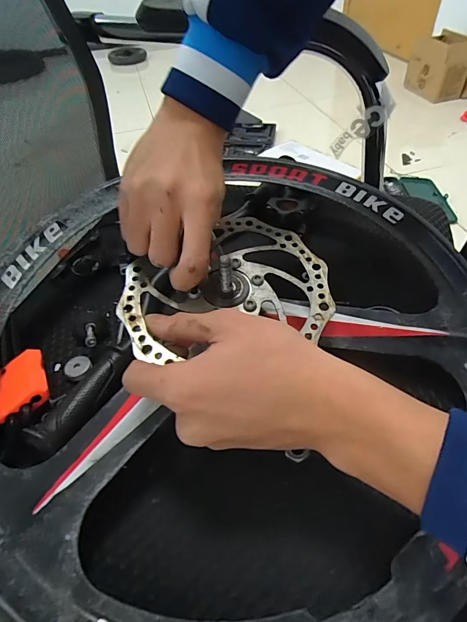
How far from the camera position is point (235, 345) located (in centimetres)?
20.6

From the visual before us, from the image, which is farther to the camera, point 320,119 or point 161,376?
point 320,119

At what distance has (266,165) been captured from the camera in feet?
1.30

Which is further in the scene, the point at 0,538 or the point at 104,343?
the point at 104,343

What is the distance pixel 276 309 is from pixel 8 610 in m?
0.21

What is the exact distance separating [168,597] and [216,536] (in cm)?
3.7

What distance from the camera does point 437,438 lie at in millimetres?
162

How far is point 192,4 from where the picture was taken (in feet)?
0.73

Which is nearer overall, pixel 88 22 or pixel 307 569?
pixel 307 569

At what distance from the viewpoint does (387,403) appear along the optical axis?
7.03 inches

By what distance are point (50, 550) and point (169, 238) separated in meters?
0.19

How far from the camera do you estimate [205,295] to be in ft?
0.88

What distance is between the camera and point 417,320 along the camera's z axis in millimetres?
290

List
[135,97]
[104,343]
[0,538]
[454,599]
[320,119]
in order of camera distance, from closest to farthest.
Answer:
[454,599] < [0,538] < [104,343] < [320,119] < [135,97]

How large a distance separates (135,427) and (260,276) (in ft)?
0.44

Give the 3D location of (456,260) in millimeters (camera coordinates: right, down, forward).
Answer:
(192, -46, 306)

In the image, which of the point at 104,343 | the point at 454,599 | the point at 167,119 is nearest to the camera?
the point at 454,599

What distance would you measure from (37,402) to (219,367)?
0.16 m

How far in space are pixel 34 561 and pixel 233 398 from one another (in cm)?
13.9

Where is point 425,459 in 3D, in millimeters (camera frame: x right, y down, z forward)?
(81, 61, 160)

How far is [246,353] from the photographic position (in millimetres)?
202

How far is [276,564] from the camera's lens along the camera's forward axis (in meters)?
0.23

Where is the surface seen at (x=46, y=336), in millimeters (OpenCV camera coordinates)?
(-177, 20, 355)
